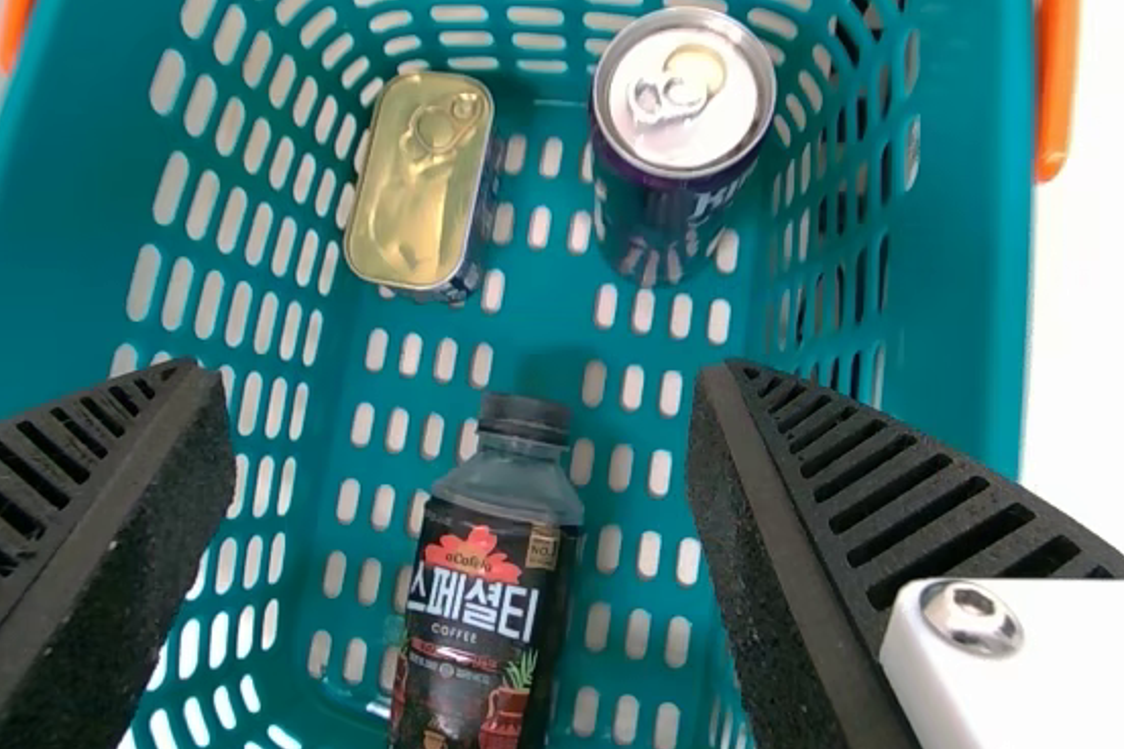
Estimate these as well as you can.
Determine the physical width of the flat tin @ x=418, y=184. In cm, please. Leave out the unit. 5.7
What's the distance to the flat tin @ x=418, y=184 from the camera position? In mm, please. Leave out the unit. 360
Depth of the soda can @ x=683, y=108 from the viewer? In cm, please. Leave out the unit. 24.2
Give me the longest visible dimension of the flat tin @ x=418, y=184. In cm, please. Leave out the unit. 10.5
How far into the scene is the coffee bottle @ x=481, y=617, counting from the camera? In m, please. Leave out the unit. 0.303
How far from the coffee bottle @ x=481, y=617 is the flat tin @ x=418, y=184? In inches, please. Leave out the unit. 7.3
